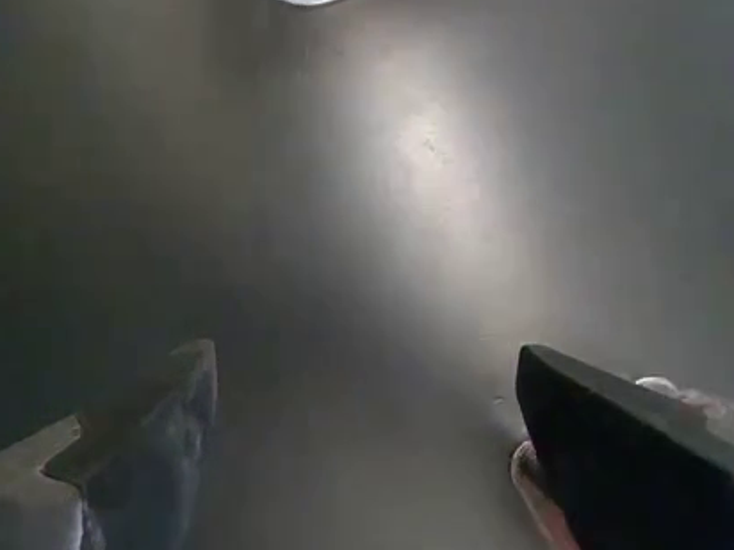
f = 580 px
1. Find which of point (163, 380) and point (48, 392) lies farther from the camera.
point (48, 392)
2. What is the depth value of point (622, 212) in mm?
224 millimeters
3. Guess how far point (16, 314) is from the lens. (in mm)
213 millimeters
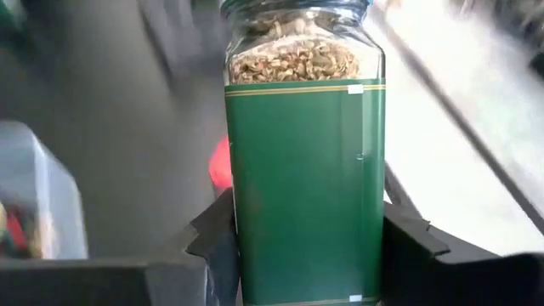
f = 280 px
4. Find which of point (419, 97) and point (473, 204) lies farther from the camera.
point (419, 97)
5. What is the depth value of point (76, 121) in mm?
330 millimeters
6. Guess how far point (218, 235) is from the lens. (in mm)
71 millimeters
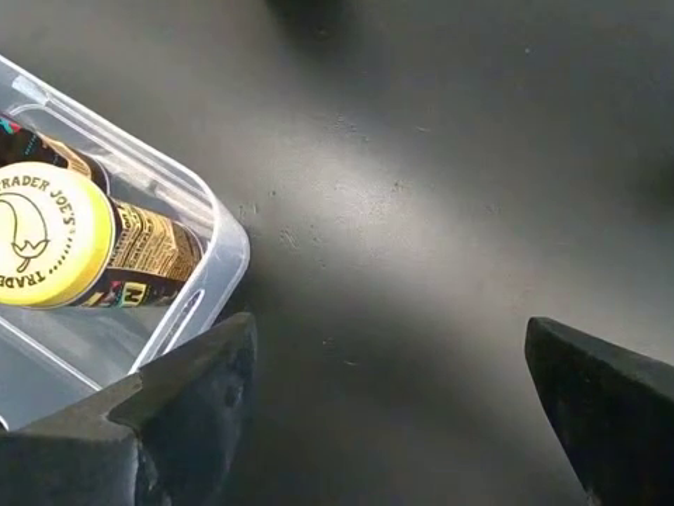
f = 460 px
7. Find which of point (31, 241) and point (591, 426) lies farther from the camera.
point (31, 241)
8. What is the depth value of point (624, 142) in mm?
253 millimeters
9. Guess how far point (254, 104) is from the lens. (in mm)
272 millimeters
